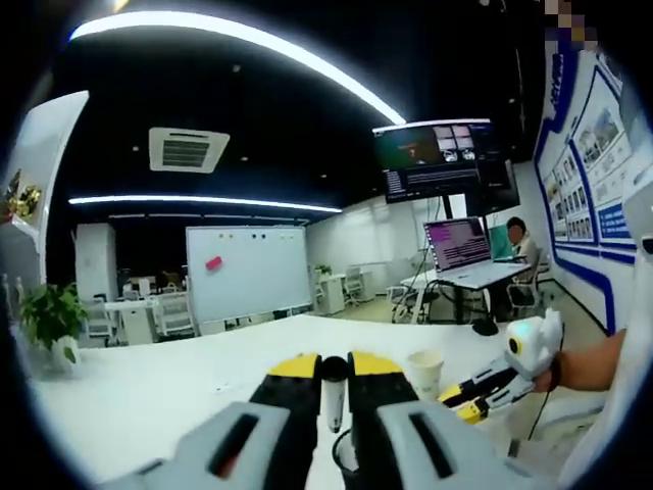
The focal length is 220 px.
| more remote of the surface at (382, 228) and the paper cup at (424, 373) | the surface at (382, 228) |
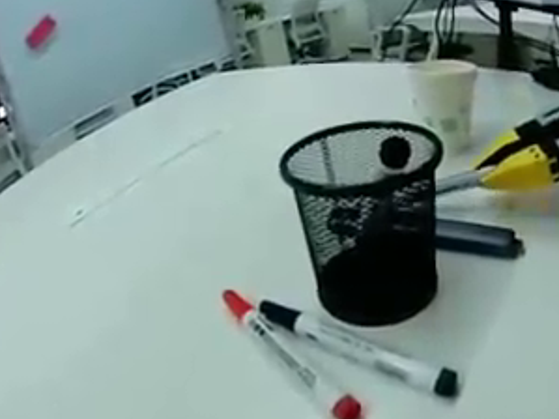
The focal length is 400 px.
| more remote of the red-capped marker at (292, 358) and the surface at (337, 25) | the surface at (337, 25) |
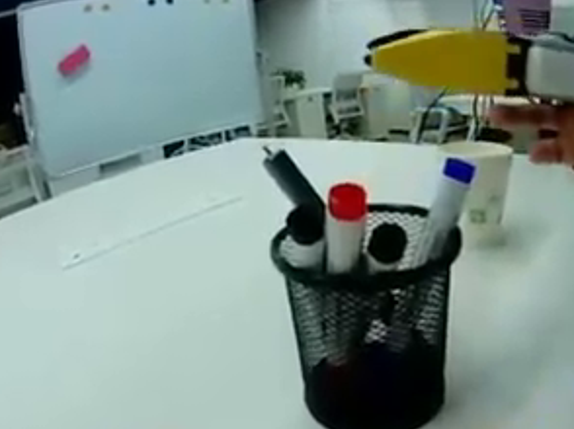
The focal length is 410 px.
| more remote of the surface at (241, 351) and the surface at (86, 320) | the surface at (86, 320) |
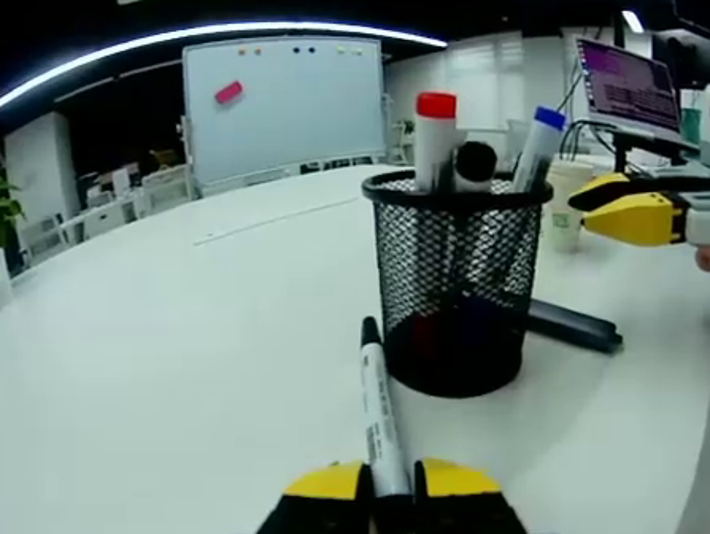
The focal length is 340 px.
| more remote of the dark laser pointer at (569, 328) and the black-capped whiteboard marker at (380, 406) | the dark laser pointer |
